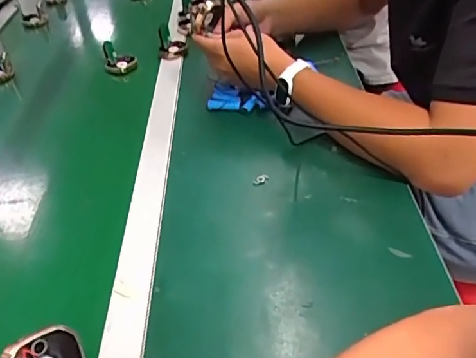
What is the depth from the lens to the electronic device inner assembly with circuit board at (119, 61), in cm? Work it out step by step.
Edges: (104, 58), (136, 58)
Real size across the view ≈ 6.1 cm
Apparent size = 136 - 104 = 32 px
Focal length ≈ 500 px
Depth = focal length · real size / apparent size = 500 · 6.1 / 32 = 95.3 cm
